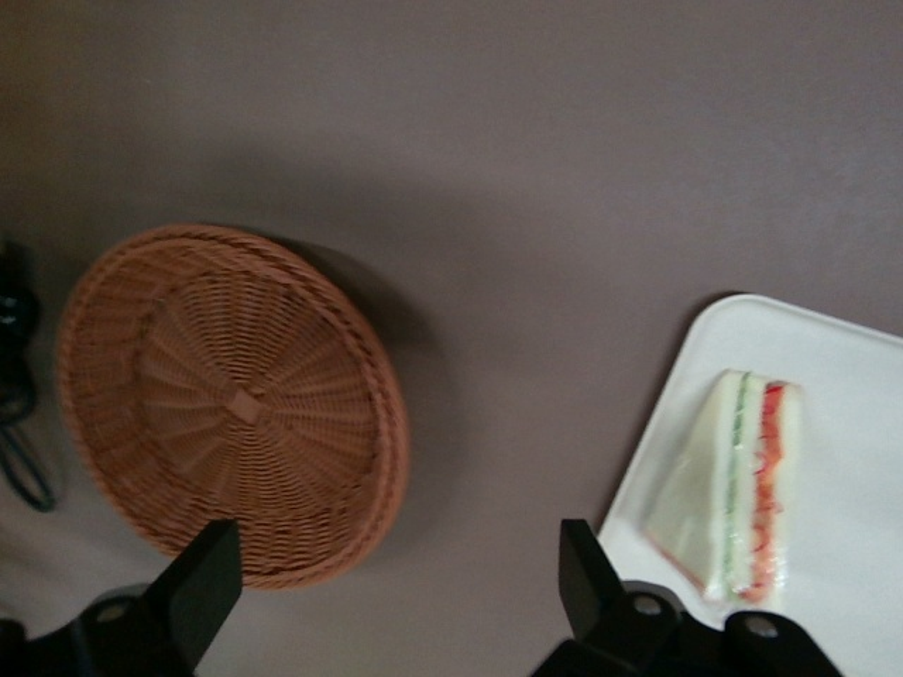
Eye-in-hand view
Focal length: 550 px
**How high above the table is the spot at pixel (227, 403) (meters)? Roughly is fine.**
0.02 metres

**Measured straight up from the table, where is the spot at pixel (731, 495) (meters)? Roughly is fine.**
0.04 metres

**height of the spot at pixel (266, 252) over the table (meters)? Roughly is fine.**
0.06 metres

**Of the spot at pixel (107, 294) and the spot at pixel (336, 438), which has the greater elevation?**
the spot at pixel (107, 294)

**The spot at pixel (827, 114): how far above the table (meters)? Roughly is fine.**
0.00 metres

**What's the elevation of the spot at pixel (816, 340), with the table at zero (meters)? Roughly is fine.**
0.00 metres

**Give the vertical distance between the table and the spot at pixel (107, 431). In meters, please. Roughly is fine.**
0.04 metres

